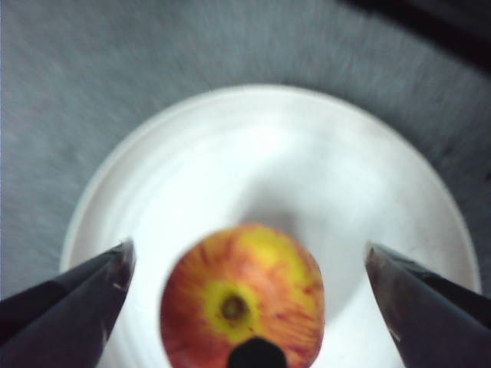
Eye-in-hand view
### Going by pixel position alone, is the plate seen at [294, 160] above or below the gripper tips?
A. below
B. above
B

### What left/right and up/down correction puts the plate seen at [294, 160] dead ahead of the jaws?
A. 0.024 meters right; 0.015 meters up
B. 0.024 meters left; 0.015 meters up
A

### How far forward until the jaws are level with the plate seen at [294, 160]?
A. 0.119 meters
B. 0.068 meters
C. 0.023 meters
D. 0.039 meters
B

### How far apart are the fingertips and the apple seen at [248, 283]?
0.013 meters

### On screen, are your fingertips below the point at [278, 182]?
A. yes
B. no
A

